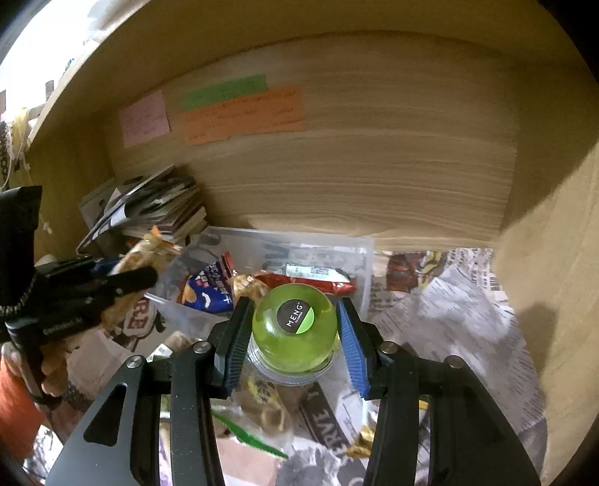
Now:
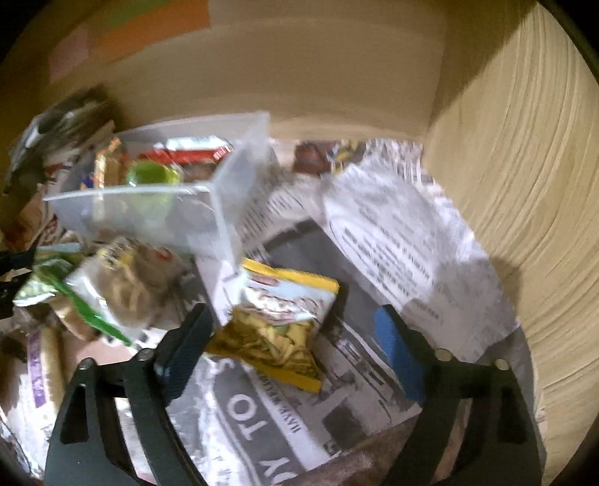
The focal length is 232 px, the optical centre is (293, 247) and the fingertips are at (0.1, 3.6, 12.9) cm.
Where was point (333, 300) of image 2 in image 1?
[424, 414]
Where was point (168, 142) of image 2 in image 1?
[286, 269]
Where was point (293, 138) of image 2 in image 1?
[385, 249]
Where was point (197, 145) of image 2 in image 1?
[316, 276]
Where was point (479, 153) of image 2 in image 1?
[540, 272]
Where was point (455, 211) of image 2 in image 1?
[515, 318]
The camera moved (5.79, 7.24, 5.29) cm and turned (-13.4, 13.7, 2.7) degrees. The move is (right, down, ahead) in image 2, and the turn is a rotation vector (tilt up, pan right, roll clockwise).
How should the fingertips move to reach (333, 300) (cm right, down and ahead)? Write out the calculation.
Match in image 1: (424, 414)
Lens distortion: too large to triangulate
Depth ≈ 14.7 cm
Right of the camera = (x − centre x) × depth / focal length = (333 − 293) × 14.7 / 232 = 2.5 cm
Down from the camera = (y − centre y) × depth / focal length = (300 − 247) × 14.7 / 232 = 3.4 cm
Offset = (right, down, depth) − fingertips = (2.5, 3.4, 14.7) − (0.1, 3.6, 12.9) = (2.4, -0.2, 1.8) cm
Would closing now pinch that exact spot? no
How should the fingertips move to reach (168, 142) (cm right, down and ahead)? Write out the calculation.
Match in image 1: (286, 269)
Lens distortion: too large to triangulate
Depth ≈ 19.3 cm
Right of the camera ≈ -12.7 cm
Down from the camera ≈ -10.7 cm
Offset = (right, down, depth) − fingertips = (-12.7, -10.7, 19.3) − (0.1, 3.6, 12.9) = (-12.8, -14.3, 6.4) cm
Would closing now pinch that exact spot? no
